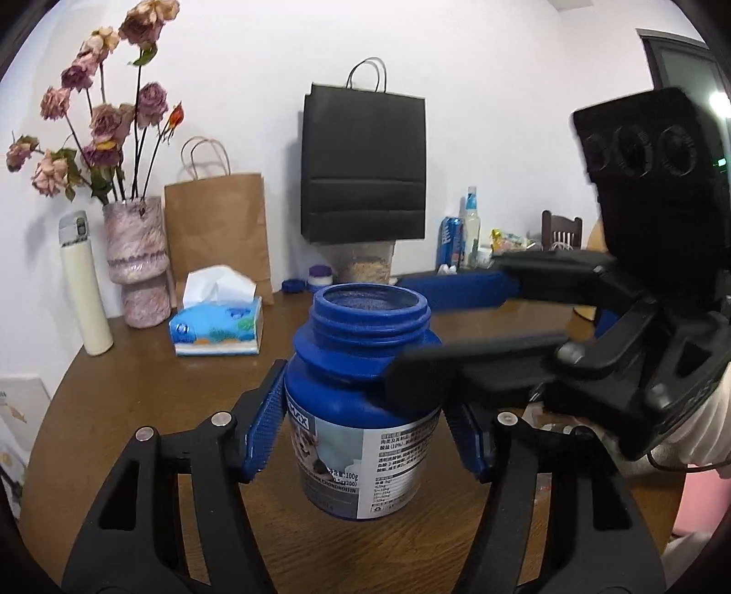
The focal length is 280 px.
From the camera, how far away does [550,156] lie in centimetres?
96.6

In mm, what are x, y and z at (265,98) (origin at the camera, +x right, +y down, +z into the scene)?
(-206, -403, 467)

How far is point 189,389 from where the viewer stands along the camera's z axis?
0.929 feet

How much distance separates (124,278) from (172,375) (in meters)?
0.209

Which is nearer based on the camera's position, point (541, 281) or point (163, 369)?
point (541, 281)

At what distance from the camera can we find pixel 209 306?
367 millimetres

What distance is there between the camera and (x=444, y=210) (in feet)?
2.574

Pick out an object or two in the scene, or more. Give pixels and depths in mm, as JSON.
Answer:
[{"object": "brown worktop", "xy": [137, 393], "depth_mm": 251}, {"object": "blue cup", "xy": [363, 411], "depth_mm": 78}]

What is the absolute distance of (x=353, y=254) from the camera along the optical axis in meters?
0.593

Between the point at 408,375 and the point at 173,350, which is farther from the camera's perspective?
the point at 173,350

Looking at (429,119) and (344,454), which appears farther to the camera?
(429,119)

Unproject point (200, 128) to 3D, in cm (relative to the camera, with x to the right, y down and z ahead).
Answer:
(-32.7, -32.5, 42.9)

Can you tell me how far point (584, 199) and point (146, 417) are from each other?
6.286 ft

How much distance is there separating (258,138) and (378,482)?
604mm

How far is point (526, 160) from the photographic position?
89.2cm

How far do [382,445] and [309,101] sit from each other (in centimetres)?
53.9

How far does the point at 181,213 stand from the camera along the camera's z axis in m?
0.436

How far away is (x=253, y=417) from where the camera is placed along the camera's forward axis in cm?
7.4
